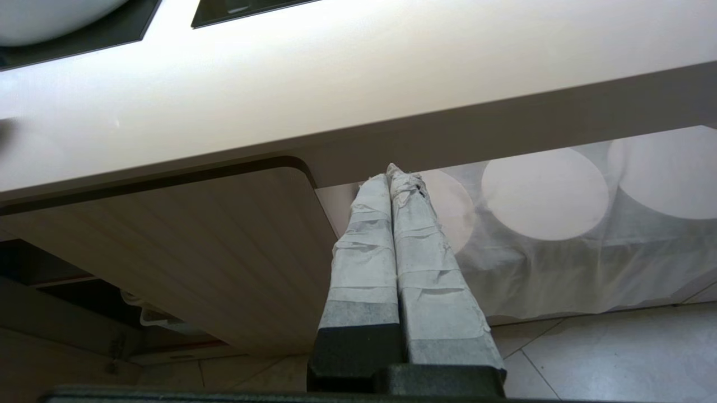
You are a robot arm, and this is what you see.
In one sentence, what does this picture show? It shows a tape-wrapped gripper in front of a pale counter, with a wood-look panel and a wrinkled translucent sheet with pale circles below it.
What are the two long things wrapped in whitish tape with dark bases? My gripper's fingers
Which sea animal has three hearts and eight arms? An octopus
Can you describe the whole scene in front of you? A glossy pale countertop with dark panels set into it runs across the top of the view, with a light wood-look panel and a dark open space below it on the left. On the right, pale round shapes show against a translucent, wrinkled sheet above a tiled floor. My two gripper fingers, wrapped in whitish tape, point up from the bottom of the picture.
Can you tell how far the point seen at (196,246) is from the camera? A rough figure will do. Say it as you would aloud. Fifty-two centimetres.
